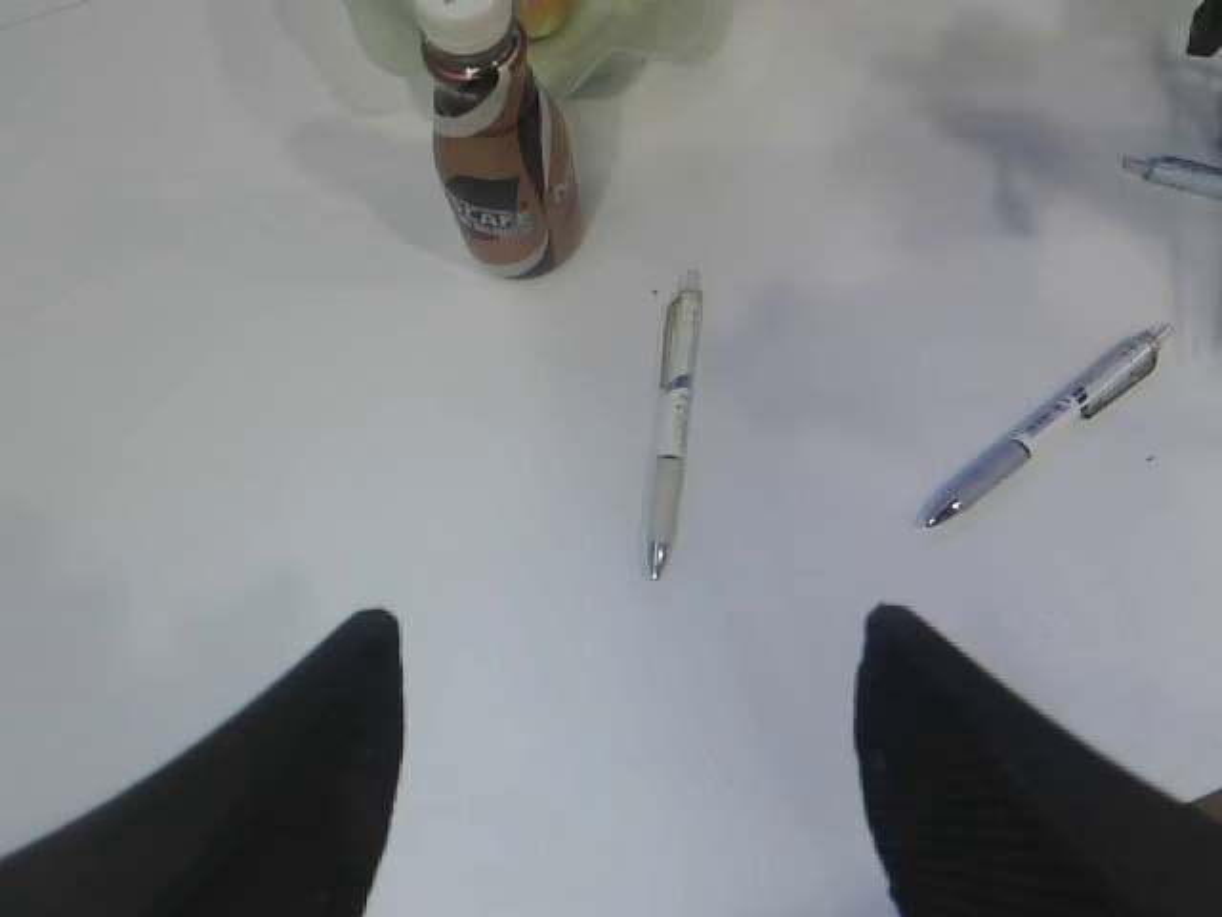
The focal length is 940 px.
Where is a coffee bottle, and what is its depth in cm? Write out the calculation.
Position in the image: (503, 153)
Endpoints: (434, 145), (564, 123)
Apparent size = √((564 − 434)² + (145 − 123)²) = 132 px
Physical size ≈ 5.4 cm
Distance = focal length × physical size ÷ apparent size = 940 × 5.4 ÷ 132 = 38.5 cm
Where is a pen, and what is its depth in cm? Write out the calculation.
Position in the image: (1131, 362)
Endpoints: (926, 525), (1172, 328)
Apparent size = √((1172 − 926)² + (525 − 328)²) = 315 px
Physical size ≈ 15.0 cm
Distance = focal length × physical size ÷ apparent size = 940 × 15.0 ÷ 315 = 44.8 cm
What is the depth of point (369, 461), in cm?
43.0
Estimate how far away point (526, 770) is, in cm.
38.6
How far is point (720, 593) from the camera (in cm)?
40.5
